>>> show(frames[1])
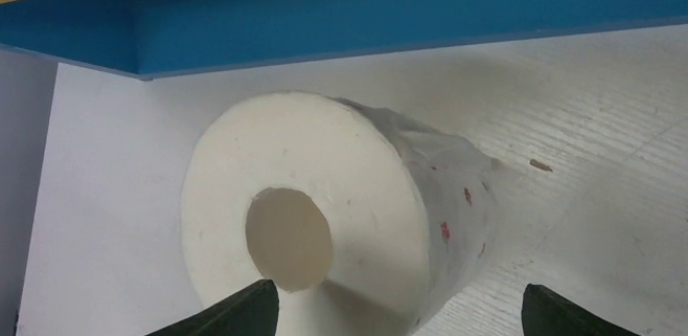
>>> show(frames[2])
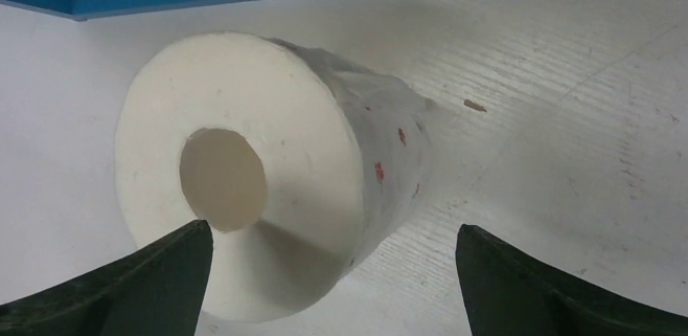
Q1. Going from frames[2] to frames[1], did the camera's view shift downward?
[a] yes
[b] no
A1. b

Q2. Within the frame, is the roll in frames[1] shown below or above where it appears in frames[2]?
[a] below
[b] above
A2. a

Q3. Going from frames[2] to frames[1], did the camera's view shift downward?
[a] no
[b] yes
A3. a

